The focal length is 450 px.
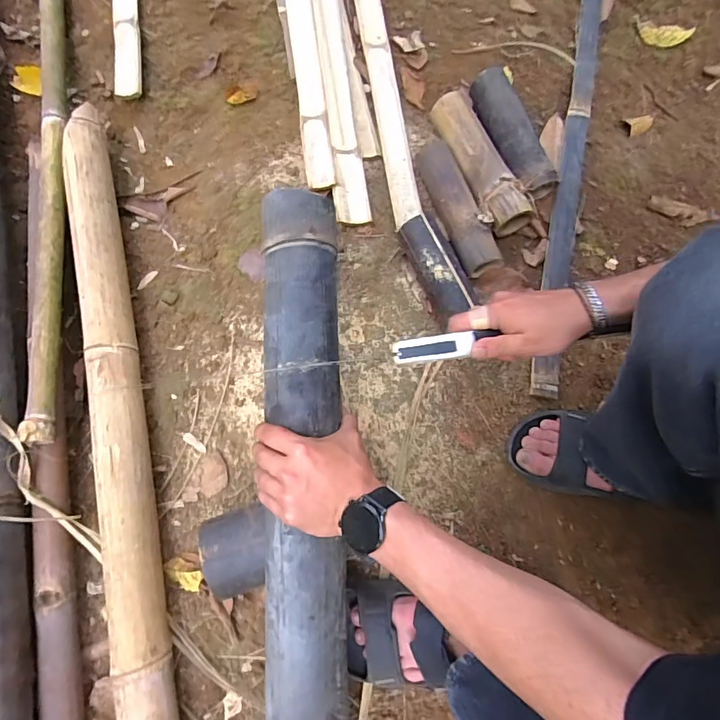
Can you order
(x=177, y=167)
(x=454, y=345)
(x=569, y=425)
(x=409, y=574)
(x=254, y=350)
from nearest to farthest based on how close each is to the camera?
(x=409, y=574) < (x=454, y=345) < (x=569, y=425) < (x=254, y=350) < (x=177, y=167)

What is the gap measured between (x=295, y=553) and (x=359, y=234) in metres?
0.498

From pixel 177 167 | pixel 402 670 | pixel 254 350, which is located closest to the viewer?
pixel 402 670

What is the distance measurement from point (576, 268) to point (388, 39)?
55.0 centimetres

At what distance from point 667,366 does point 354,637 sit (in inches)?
18.03

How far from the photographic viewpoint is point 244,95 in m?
0.780

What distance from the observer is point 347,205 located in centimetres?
71.7

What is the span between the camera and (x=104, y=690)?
0.550 meters

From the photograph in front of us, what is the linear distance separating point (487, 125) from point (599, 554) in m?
0.664

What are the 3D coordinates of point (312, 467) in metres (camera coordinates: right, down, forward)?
(-0.043, 0.097, 0.403)

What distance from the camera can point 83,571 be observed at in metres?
0.585

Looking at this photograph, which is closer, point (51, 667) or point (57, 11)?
point (51, 667)

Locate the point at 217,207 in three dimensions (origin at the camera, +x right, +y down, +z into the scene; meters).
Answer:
(-0.234, -0.250, 0.733)

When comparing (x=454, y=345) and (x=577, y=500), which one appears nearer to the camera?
(x=454, y=345)

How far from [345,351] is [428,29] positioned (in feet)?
2.154

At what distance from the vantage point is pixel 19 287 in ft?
2.291

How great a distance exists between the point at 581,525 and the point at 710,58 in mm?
854

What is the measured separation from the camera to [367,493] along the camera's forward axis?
1.326 feet

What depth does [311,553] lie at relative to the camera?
1.401ft

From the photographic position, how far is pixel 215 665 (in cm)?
55.6

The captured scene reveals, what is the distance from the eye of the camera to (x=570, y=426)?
1.952ft

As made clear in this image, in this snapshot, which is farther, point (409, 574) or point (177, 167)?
point (177, 167)

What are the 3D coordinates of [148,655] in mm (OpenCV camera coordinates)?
(-240, 335, 507)
